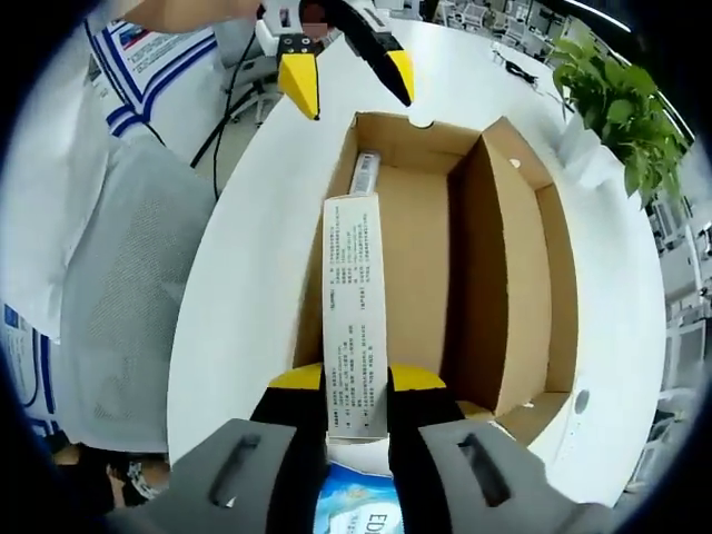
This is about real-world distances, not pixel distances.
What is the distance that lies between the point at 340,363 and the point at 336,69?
64.1 cm

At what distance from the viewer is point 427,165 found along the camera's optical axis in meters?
0.289

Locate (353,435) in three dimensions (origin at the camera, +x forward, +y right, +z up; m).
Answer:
(0.082, -0.002, -0.076)

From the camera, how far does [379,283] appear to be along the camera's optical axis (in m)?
0.098

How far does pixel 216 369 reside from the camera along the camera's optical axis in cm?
22.5

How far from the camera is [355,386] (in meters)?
0.087

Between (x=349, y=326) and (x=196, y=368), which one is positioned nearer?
(x=349, y=326)

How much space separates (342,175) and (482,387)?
0.769ft

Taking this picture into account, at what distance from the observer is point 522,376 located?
15.2 cm

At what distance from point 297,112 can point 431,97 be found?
0.910 ft

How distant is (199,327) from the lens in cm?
24.2

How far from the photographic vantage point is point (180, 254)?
27.1 cm

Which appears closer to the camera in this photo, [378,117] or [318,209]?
[378,117]

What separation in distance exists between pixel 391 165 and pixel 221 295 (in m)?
0.282

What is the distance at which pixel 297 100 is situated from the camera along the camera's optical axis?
0.116 meters

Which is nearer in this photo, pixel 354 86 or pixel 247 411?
pixel 247 411

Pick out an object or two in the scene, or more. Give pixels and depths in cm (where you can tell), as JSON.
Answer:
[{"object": "grey mesh chair", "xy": [122, 310]}, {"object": "potted green plant", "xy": [612, 111]}, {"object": "silver cap", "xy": [364, 172], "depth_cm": 26.9}, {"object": "open cardboard shoe box", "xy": [512, 278], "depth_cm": 16.5}]

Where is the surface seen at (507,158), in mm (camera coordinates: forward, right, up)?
(242, 200, 139)
